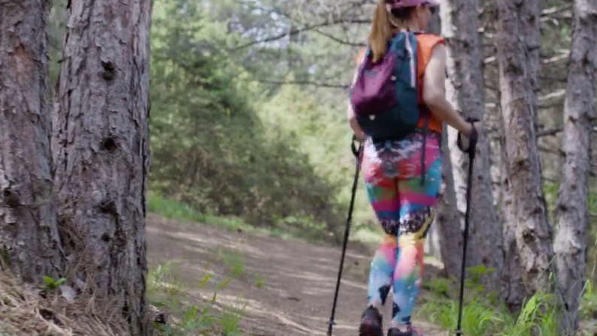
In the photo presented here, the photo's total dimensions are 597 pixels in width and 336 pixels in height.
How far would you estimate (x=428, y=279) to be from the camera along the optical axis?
9.31m

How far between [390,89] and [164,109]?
478 inches

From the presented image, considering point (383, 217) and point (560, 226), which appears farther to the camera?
point (560, 226)

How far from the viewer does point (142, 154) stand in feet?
10.6

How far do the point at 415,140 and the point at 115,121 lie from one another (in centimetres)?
199

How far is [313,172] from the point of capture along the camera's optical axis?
61.5 ft

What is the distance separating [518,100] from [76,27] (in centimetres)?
410

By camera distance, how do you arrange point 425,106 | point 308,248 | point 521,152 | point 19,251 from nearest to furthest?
1. point 19,251
2. point 425,106
3. point 521,152
4. point 308,248

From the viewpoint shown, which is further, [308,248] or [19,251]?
[308,248]

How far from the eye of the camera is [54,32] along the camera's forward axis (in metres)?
19.1

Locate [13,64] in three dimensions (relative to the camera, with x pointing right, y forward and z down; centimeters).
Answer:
(-107, 303, -39)

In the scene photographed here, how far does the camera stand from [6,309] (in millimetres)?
2770

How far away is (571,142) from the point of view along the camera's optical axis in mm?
6569

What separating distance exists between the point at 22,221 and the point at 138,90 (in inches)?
26.8

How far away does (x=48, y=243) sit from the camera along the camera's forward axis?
3.00 metres

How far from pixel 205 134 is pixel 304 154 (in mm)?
3053

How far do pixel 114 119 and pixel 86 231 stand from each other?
0.45m

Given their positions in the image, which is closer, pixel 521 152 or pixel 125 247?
pixel 125 247

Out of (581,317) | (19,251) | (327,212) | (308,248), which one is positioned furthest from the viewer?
(327,212)

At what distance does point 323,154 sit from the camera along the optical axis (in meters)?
20.3

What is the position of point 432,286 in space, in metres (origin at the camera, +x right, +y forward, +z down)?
(1.46, 8.51, 1.28)

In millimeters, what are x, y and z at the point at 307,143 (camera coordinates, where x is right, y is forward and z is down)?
(250, 20512, -635)

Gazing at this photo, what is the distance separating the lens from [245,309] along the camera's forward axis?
5.46 meters
